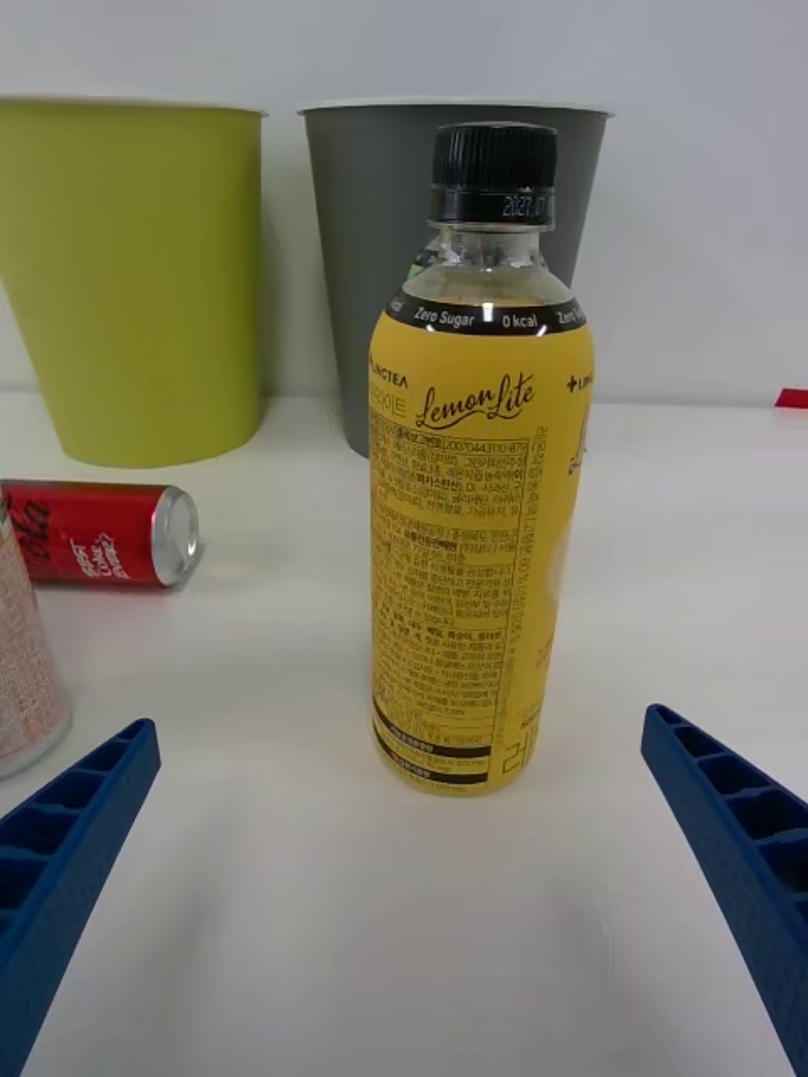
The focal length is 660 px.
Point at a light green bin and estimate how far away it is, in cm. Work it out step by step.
Position in the image: (137, 278)
Endpoints: (131, 103), (131, 466)
Apparent size = 466 - 103 = 363 px
Actual size: about 23.1 cm
Distance = focal length * actual size / apparent size = 660 * 23.1 / 363 = 42.0 cm
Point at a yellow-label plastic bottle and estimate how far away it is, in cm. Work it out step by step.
Position in the image: (480, 505)
Endpoints: (371, 458), (581, 458)
Apparent size = 581 - 371 = 210 px
Actual size: about 5.9 cm
Distance = focal length * actual size / apparent size = 660 * 5.9 / 210 = 18.5 cm
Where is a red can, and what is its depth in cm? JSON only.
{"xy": [93, 535], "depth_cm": 32.7}
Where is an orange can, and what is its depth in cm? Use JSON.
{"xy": [26, 660], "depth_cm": 23.6}
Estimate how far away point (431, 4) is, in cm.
47.5
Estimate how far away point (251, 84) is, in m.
0.50
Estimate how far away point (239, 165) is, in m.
0.43
